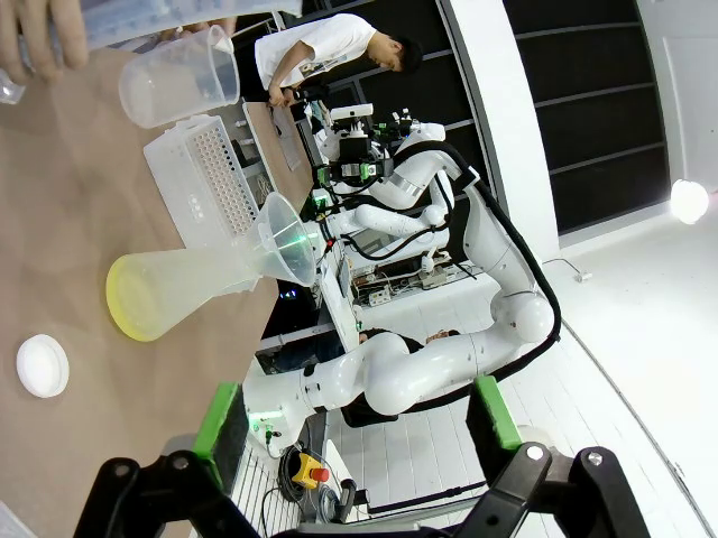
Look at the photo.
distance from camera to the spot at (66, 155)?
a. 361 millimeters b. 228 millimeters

a. 361 millimeters

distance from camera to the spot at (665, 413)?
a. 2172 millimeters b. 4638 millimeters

a. 2172 millimeters

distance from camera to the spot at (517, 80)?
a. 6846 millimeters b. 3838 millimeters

b. 3838 millimeters

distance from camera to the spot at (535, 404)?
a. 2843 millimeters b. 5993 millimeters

a. 2843 millimeters

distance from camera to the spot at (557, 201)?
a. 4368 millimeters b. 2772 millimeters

a. 4368 millimeters

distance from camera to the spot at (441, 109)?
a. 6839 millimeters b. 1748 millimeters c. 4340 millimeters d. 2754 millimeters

c. 4340 millimeters

